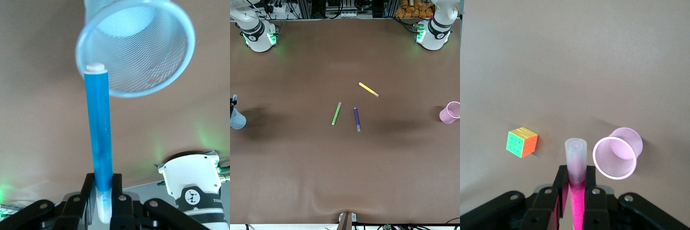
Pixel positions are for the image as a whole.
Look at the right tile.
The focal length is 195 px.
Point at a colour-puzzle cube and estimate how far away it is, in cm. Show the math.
Location: (522, 142)
Endpoints: (518, 156), (525, 127)
Size in pixels = √((525 - 518)² + (156 - 127)²) = 30 px
Real size ≈ 9.0 cm
Distance = focal length · real size / size in pixels = 195 · 9.0 / 30 = 58.5 cm
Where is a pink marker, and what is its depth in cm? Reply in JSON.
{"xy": [576, 162], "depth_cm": 14.3}
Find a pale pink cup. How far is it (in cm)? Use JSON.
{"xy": [616, 155], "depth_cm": 47.9}
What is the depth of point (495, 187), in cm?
71.2
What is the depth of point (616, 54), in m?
0.444
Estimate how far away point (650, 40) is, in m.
0.408
